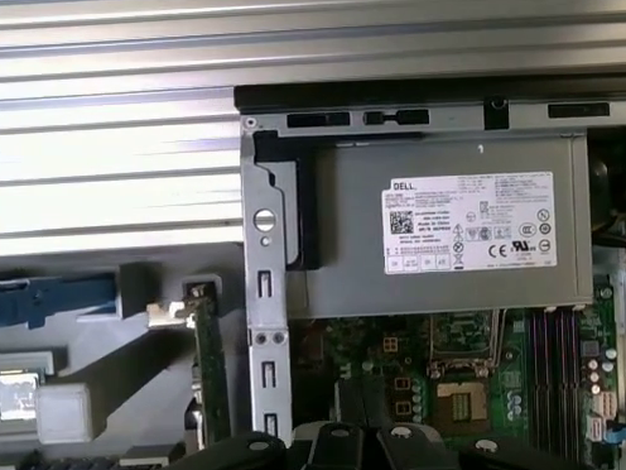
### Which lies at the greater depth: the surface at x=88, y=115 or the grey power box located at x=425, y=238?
The surface at x=88, y=115.

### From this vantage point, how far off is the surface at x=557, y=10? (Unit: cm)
37.2 cm.

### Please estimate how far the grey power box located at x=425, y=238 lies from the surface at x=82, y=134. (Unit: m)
0.289 m.

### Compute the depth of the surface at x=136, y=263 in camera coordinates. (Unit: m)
0.370 m.

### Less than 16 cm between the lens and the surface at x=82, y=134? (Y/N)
N.

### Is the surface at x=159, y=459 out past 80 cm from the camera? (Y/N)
N.

